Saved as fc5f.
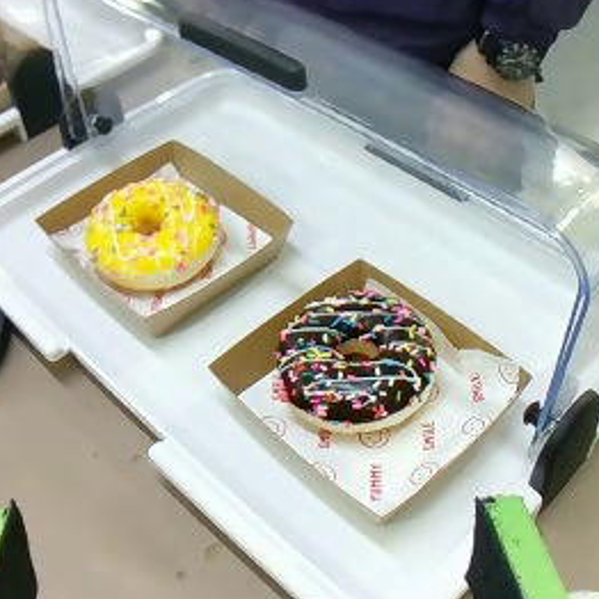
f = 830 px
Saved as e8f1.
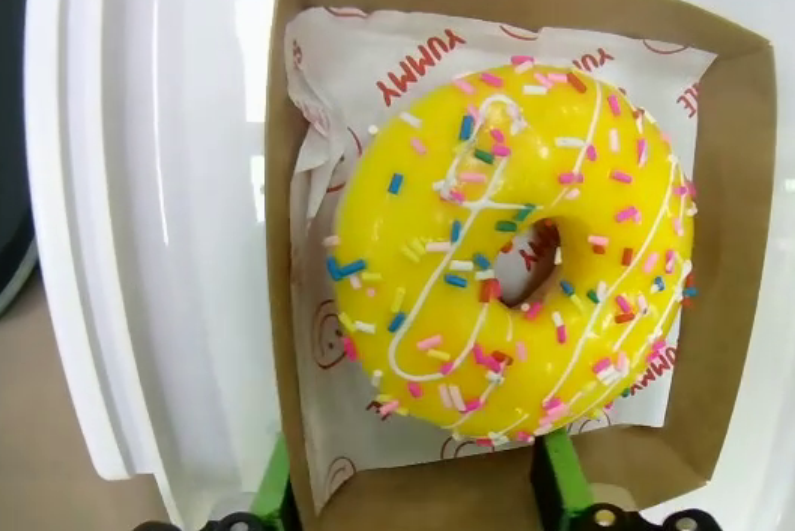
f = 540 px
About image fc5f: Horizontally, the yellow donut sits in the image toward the left.
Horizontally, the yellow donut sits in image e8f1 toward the right.
